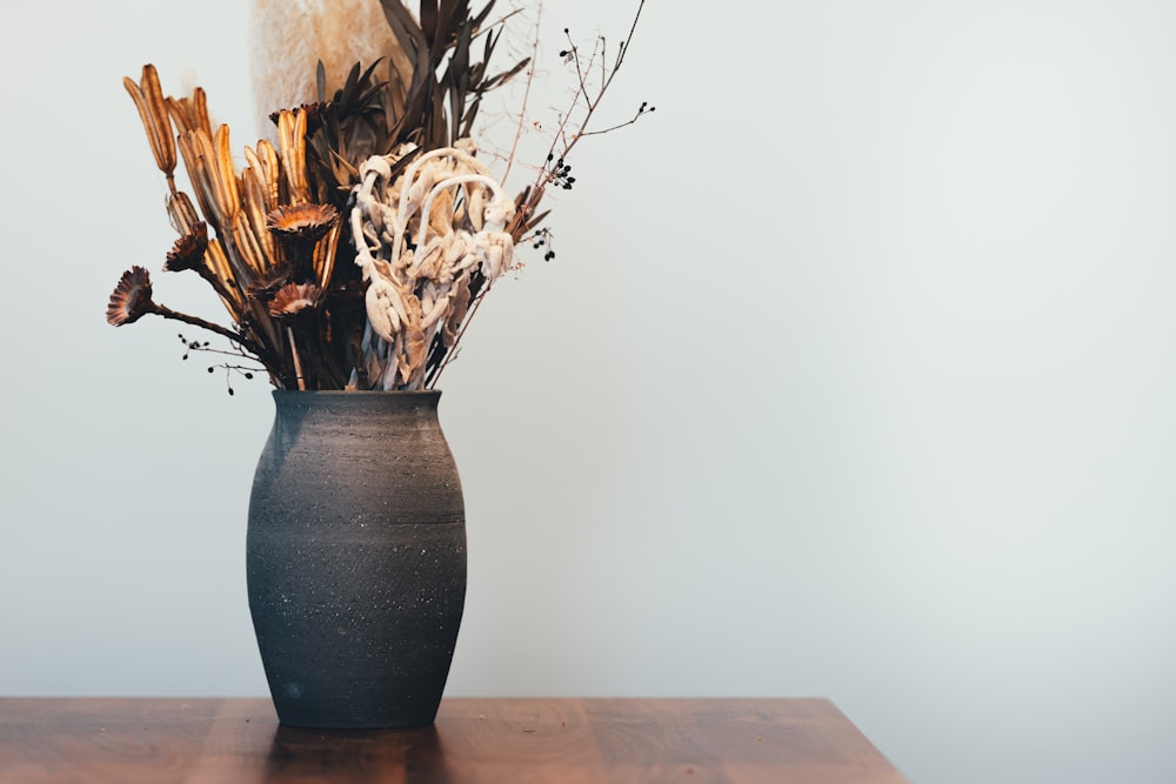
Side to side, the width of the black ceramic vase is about 16 centimeters.
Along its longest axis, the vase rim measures 12 centimeters.
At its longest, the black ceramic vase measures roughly 24 centimeters.
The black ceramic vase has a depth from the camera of 143 centimeters.
